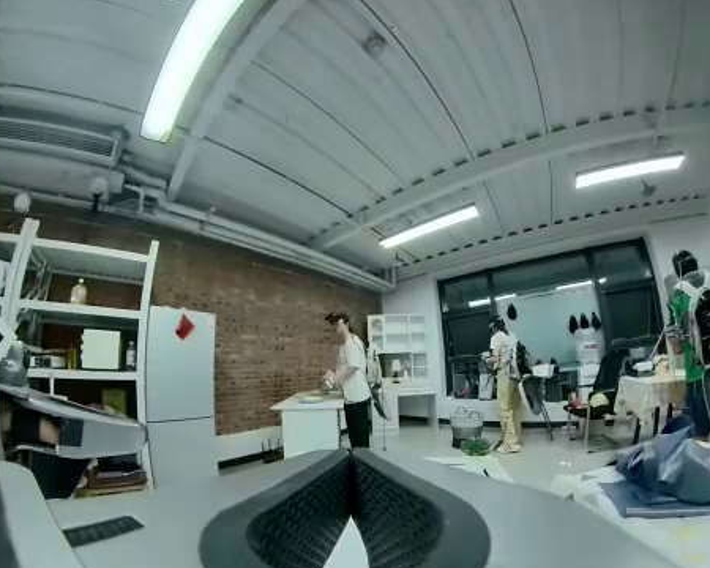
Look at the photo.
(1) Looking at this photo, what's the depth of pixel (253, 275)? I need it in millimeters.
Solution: approx. 2802 millimeters
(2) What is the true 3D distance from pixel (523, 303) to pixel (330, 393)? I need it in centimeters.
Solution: approx. 321.8 centimeters
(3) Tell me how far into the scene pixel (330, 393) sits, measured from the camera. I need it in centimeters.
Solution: approx. 241.7 centimeters
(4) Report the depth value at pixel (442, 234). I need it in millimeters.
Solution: approx. 3450 millimeters
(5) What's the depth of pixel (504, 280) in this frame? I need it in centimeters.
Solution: approx. 360.8 centimeters
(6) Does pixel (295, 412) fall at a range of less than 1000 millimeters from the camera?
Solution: nope
